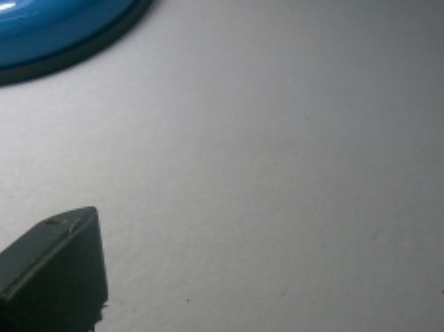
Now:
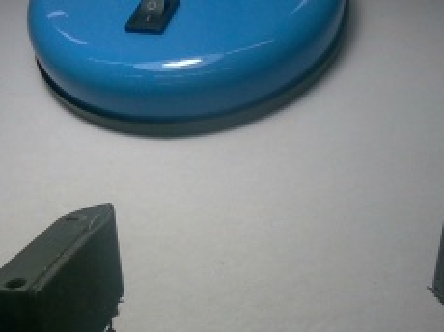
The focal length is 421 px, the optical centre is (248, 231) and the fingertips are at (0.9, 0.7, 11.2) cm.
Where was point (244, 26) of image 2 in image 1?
out of view
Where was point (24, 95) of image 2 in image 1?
out of view
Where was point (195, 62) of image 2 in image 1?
[9, 7]
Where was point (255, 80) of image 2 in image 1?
[63, 27]
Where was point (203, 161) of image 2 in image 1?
[11, 113]
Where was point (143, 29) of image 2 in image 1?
out of view
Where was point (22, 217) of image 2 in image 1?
out of view
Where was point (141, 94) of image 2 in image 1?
out of view
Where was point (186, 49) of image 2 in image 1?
out of view
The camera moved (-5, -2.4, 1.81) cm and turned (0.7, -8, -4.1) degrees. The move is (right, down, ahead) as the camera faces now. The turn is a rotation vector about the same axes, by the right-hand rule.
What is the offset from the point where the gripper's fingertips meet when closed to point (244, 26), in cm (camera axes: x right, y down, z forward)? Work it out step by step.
In image 1: out of view, so can't triangulate
Depth by eye ≈ 15.7 cm
Right of the camera = (x - centre x) × depth / focal length = (244 - 248) × 15.7 / 421 = -0.1 cm
Down from the camera = (y - centre y) × depth / focal length = (26 - 231) × 15.7 / 421 = -7.6 cm
Offset = (right, down, depth) - fingertips = (-0.1, -7.6, 15.7) - (0.9, 0.7, 11.2) = (-1.0, -8.3, 4.5) cm
Between the fingers? no
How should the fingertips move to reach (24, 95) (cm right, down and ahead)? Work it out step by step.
In image 1: out of view, so can't triangulate
Depth by eye ≈ 18.3 cm
Right of the camera = (x - centre x) × depth / focal length = (24 - 248) × 18.3 / 421 = -9.7 cm
Down from the camera = (y - centre y) × depth / focal length = (95 - 231) × 18.3 / 421 = -5.9 cm
Offset = (right, down, depth) - fingertips = (-9.7, -5.9, 18.3) - (0.9, 0.7, 11.2) = (-10.6, -6.6, 7.1) cm
Between the fingers? no
